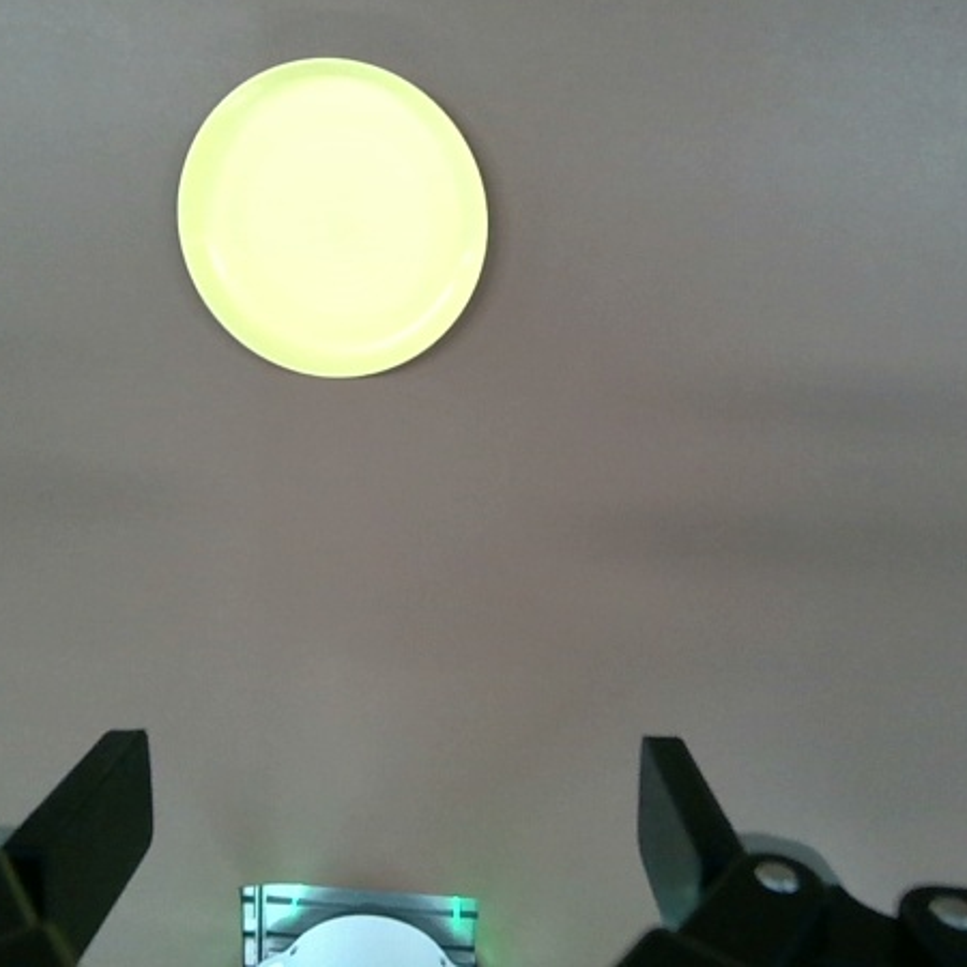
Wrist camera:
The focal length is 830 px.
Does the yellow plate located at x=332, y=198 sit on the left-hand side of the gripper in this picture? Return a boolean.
True
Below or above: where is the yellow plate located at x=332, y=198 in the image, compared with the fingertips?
Above
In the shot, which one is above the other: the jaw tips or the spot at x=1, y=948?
The jaw tips
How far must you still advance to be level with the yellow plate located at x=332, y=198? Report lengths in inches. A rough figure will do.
14 in
